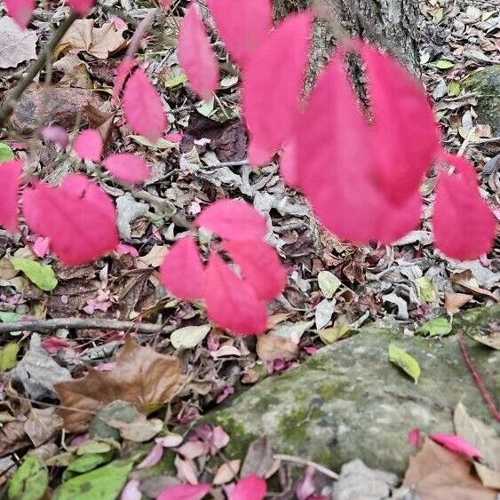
distance from point (44,364) to the twig at (478,379) is roughly 39 centimeters
Of point (110,274) and the twig at (478,379), the camera is closer to the twig at (478,379).
The camera depth at the gray stone at (363,399) is 68 centimeters.
From where the picture was taken, point (265,126) is about 45 centimeters away.
Point (44,364) has a depth from the camera of 78 centimeters.
The estimated distance from the gray stone at (363,399) to point (265,126) is 31 centimeters.
